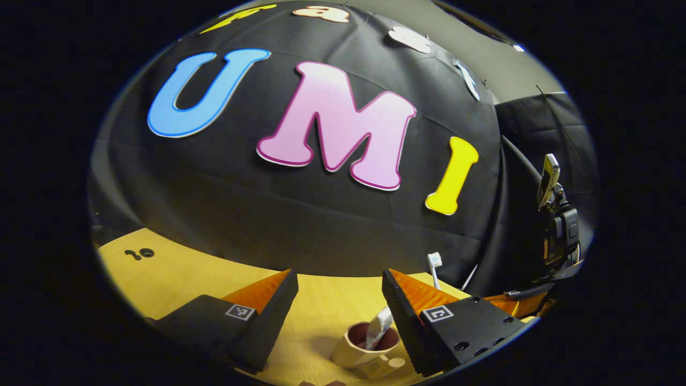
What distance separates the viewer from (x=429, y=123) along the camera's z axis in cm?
44.1

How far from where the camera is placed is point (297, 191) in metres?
0.370

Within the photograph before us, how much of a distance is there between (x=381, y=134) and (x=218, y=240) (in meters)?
0.510

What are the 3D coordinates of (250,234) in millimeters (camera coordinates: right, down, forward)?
(-219, 100, 356)

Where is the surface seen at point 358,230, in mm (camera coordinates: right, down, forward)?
(41, 98, 442)

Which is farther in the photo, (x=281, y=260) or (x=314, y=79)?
(x=281, y=260)

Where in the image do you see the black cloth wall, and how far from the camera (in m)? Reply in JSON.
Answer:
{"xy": [300, 225], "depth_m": 0.391}

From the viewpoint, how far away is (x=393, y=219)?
464 millimetres

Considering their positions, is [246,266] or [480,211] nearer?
[246,266]

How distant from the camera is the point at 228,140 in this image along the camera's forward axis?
11.47 inches

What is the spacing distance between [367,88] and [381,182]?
0.288m

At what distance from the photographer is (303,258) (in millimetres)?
416

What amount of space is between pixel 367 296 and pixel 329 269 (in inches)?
5.64

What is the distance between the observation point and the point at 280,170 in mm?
348

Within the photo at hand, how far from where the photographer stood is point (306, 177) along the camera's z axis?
370 millimetres

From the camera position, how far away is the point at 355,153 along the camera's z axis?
1.283 feet

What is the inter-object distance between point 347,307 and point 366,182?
36.2 centimetres

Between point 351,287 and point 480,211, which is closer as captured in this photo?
point 351,287
